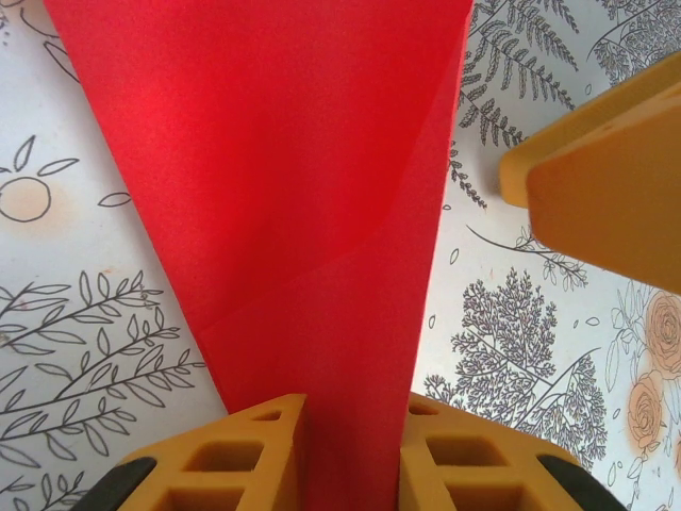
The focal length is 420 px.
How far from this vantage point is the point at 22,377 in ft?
0.24

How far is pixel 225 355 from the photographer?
91mm

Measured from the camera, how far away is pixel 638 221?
6.3cm

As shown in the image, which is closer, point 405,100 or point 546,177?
point 546,177

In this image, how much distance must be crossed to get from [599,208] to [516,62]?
109 millimetres

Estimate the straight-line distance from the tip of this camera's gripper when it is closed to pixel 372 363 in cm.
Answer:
1.9

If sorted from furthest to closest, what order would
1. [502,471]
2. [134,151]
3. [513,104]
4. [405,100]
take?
[513,104] > [405,100] > [134,151] > [502,471]

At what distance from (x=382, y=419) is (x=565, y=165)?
55mm

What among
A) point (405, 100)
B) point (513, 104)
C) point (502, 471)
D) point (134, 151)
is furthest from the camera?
point (513, 104)

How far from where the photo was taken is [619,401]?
16.3 centimetres

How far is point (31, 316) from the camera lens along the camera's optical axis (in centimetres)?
7.4

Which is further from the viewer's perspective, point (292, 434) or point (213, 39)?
point (213, 39)

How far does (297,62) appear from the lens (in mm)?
104

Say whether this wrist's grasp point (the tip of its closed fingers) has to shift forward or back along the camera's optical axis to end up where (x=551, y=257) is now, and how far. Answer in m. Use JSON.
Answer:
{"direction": "forward", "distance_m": 0.057}

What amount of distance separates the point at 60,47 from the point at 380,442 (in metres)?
0.10

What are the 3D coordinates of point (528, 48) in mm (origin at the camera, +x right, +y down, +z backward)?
(73, -78, -157)

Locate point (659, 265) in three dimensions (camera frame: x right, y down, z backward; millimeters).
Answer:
(48, 1, -62)

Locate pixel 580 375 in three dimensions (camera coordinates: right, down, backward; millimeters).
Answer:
(89, 44, -152)

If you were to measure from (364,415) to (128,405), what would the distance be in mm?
46

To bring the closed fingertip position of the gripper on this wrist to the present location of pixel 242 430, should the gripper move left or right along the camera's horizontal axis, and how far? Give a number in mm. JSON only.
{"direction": "left", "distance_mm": 18}

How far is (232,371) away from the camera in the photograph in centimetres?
9.2

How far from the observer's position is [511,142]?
0.479ft

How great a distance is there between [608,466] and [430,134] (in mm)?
155

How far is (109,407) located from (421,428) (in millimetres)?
58

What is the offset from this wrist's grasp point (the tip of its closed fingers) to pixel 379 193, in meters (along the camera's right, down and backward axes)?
(0.009, -0.050, -0.011)

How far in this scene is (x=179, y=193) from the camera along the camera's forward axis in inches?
3.52

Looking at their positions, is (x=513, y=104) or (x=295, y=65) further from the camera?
(x=513, y=104)
